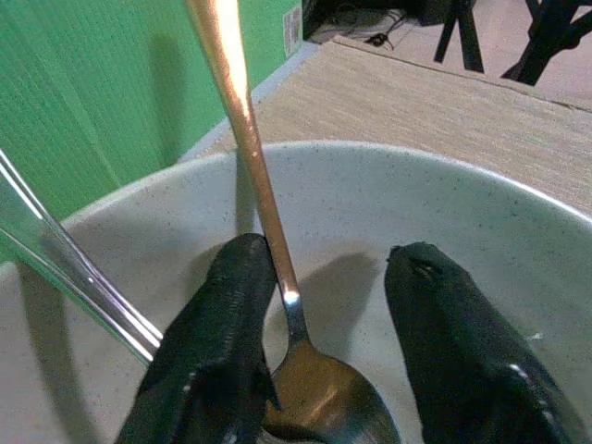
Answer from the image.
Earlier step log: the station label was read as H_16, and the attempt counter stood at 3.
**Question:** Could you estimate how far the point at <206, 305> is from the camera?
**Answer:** Measured from the camera, the point at <206, 305> is 7.2 cm away.

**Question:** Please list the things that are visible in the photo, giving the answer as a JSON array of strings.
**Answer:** ["gold-coloured spoon", "pale speckled bowl", "clear rod-like object", "green ridged panel", "black gripper fingers", "light brown surface", "dark cable", "black legs in the background"]

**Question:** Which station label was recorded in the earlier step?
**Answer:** Station label H_16

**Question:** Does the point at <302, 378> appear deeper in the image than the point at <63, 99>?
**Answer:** No

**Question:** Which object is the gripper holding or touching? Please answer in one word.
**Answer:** Spoon

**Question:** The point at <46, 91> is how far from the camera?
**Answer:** The point at <46, 91> has a depth from the camera of 12.5 cm.

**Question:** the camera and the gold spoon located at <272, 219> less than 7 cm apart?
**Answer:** No

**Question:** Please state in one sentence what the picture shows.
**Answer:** The picture shows two black gripper fingers inside a pale speckled bowl with a gold-coloured spoon and a clear rod-like object, beside a green ridged panel.

